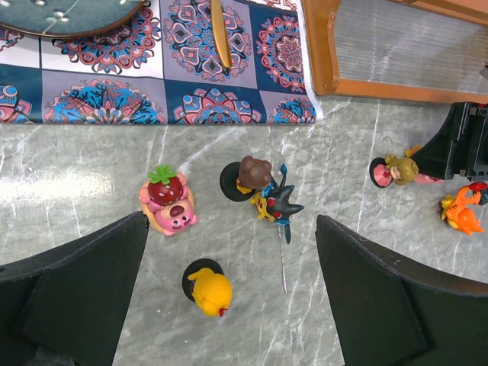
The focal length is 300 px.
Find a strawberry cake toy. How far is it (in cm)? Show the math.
Location: (166, 200)
Endpoints: (154, 170), (179, 232)
Span in the image = √((179 − 154)² + (232 − 170)²) = 67 px
True span ≈ 6.4 cm
Depth = focal length × true span / span in the image = 300 × 6.4 / 67 = 28.7 cm
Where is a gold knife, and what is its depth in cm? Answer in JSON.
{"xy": [221, 40], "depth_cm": 36.0}
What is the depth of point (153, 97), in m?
0.317
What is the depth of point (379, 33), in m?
0.482
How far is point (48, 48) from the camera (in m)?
0.286
